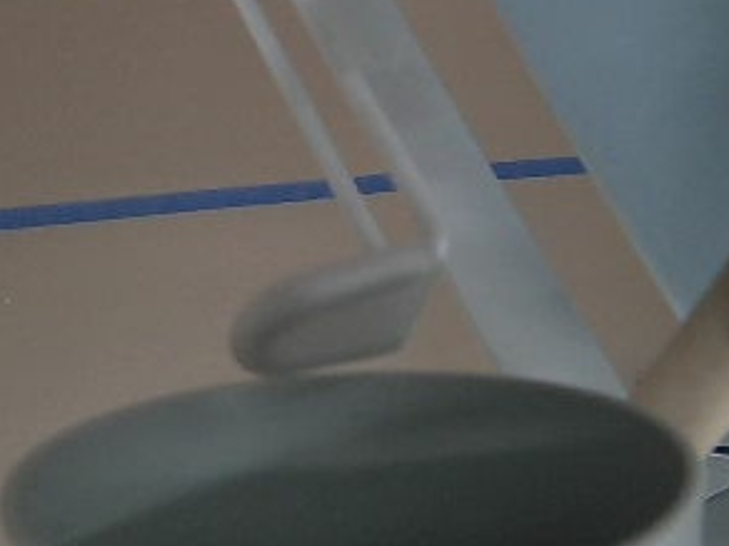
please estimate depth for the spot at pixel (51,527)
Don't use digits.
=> twelve centimetres
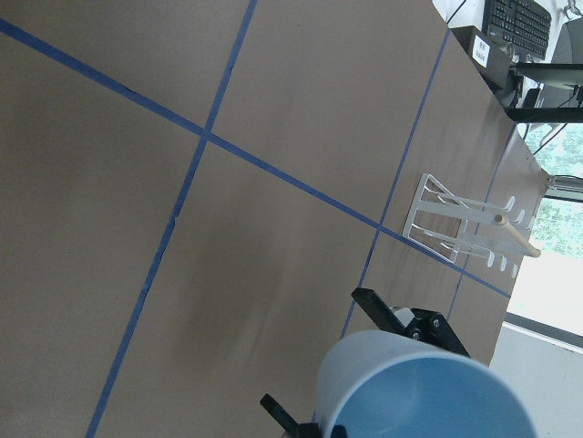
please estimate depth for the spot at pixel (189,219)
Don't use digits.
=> forty-nine centimetres
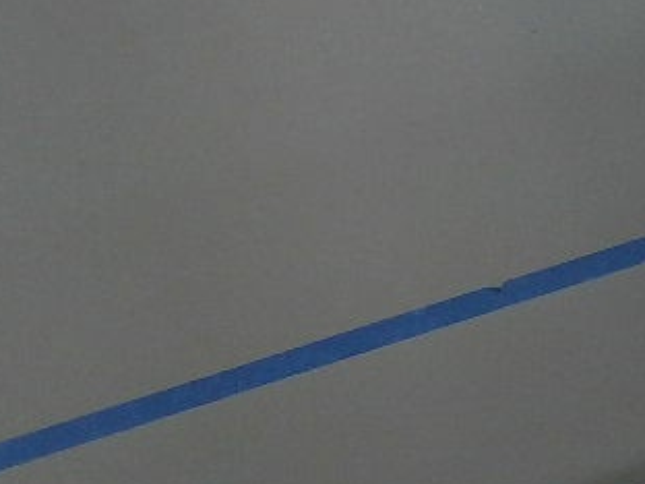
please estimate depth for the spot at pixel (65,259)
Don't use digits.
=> thirty-nine centimetres
